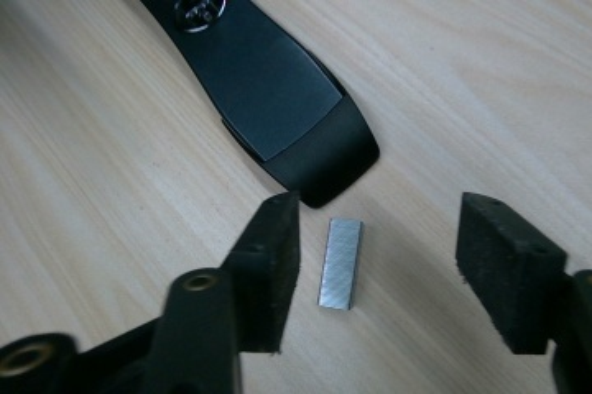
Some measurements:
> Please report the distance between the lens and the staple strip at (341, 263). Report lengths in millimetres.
136 mm
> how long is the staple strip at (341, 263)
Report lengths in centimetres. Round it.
3 cm
